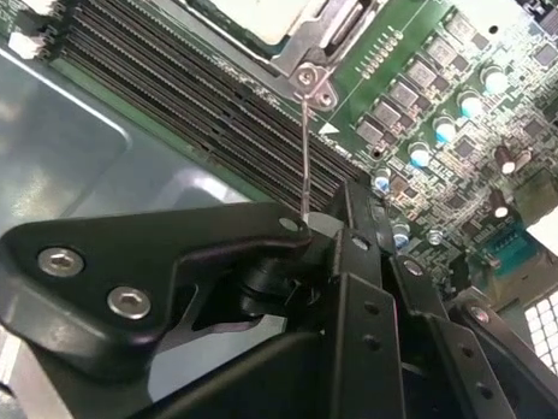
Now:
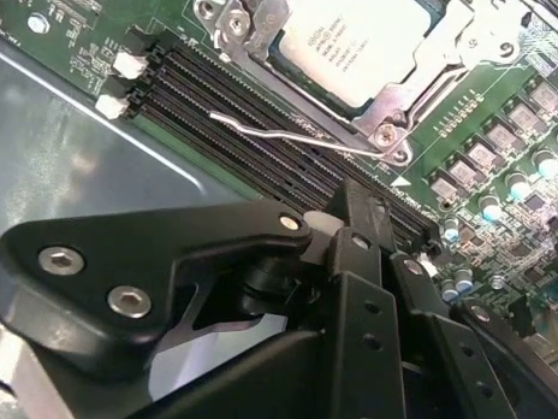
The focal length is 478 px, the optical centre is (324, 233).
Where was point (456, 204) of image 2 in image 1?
[386, 152]
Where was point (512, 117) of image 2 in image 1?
[431, 53]
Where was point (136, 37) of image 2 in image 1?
out of view
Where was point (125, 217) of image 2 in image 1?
on the gripper
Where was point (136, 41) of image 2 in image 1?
out of view
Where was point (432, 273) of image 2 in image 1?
hidden
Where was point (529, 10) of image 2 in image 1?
out of view
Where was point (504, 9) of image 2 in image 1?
out of view
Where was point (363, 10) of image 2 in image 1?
out of view
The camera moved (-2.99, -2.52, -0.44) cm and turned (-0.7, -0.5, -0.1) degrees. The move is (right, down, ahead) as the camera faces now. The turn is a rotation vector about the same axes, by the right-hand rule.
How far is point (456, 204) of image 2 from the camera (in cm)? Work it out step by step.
Match in image 1: (386, 152)
Lens distortion: small
Corrected for the turn = (386, 152) rotated by (0.7, 0.5, 0.1) degrees = (391, 146)
Shift in x = 391 - 456 = -65 px
Pixels from centre = 391 - 324 = 67 px
Depth = (focal length * move right - pixels from centre * move ahead) / shift = (478 * (-2.99) - 67 * (-0.44)) / (-65) = (-1429.22 - (-29.48)) / (-65) = -1399.74 / (-65) = 21.5 cm
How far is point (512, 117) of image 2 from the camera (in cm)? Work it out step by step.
Match in image 1: (431, 53)
Lens distortion: small
Corrected for the turn = (431, 53) rotated by (0.7, 0.5, 0.1) degrees = (436, 46)
Shift in x = 436 - 512 = -76 px
Pixels from centre = 436 - 324 = 112 px
Depth = (focal length * move right - pixels from centre * move ahead) / shift = (478 * (-2.99) - 112 * (-0.44)) / (-76) = (-1429.22 - (-49.28)) / (-76) = -1379.94 / (-76) = 18.2 cm
